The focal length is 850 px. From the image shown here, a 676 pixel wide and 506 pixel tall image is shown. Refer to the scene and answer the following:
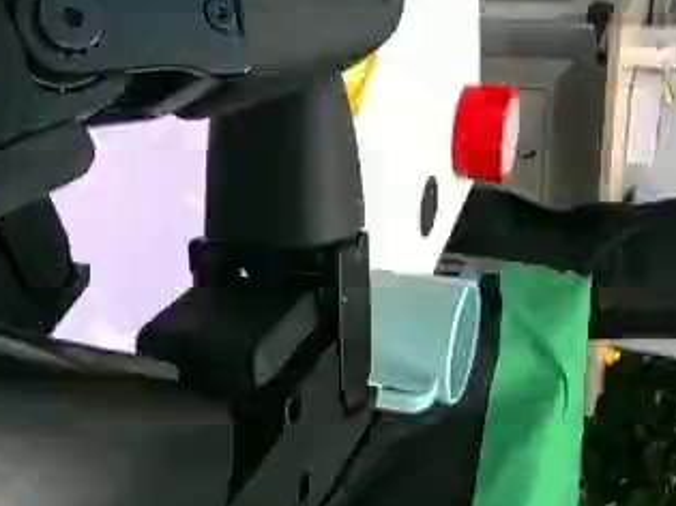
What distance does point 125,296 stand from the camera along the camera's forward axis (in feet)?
1.122

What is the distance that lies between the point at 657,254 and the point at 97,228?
54.25 inches

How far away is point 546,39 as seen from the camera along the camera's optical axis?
221.6 centimetres

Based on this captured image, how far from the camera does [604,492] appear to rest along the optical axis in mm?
4944

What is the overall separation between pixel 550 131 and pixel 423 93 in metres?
1.578

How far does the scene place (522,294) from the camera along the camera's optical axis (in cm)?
129.0

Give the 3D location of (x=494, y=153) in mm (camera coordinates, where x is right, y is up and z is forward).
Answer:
(152, 99, 848)

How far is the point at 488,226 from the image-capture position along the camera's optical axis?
1615mm

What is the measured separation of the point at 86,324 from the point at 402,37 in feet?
1.357

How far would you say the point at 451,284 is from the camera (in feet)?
1.749

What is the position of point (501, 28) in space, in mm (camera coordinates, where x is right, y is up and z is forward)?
(423, 591, 2246)

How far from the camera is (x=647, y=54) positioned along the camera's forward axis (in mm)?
2141

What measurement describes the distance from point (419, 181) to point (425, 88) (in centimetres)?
8.1

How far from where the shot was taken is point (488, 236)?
1599 mm

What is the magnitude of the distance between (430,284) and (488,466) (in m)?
0.598

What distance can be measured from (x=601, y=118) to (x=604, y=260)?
2.319 feet

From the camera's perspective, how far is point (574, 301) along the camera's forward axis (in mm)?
1308

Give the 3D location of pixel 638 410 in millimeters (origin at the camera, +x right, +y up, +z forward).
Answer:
(1661, -879, 4923)
